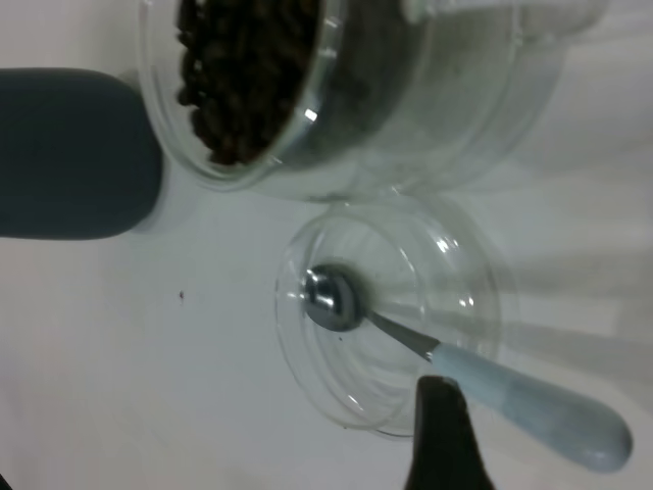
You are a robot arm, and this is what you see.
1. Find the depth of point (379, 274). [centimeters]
I'd estimate 23.2cm.
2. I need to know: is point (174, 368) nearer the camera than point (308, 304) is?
no
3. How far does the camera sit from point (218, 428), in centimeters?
32.8cm, roughly.
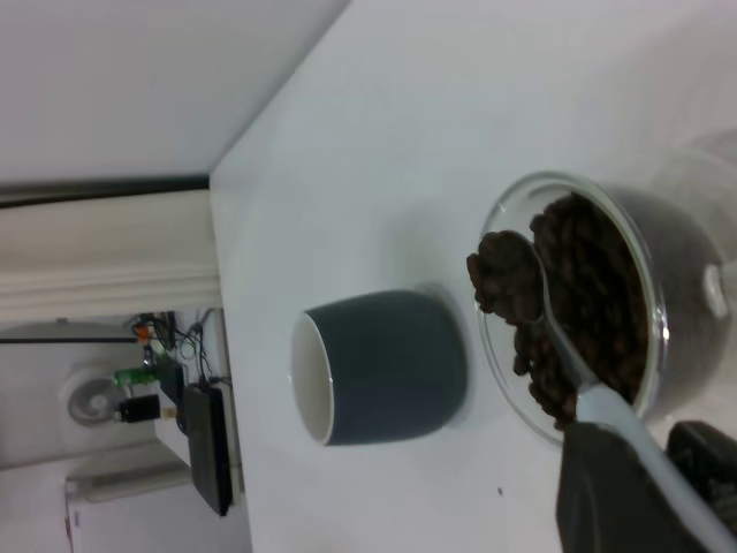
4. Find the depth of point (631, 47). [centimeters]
I'd estimate 28.2cm.
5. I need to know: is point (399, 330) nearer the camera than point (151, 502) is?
yes
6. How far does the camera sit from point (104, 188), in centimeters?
103.4cm, roughly.
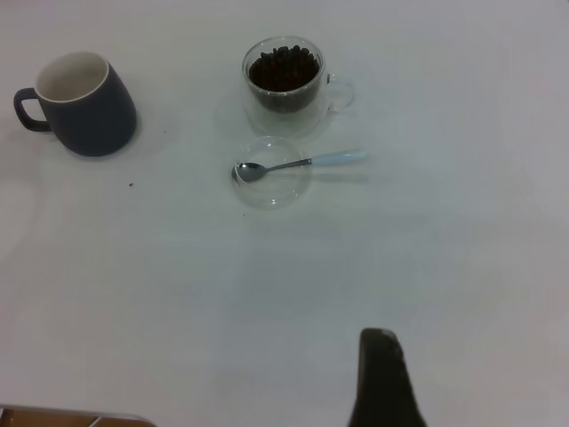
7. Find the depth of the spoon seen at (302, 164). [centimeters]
I'd estimate 58.5cm.
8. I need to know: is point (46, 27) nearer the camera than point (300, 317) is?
no
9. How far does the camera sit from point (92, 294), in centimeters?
52.5cm, roughly.
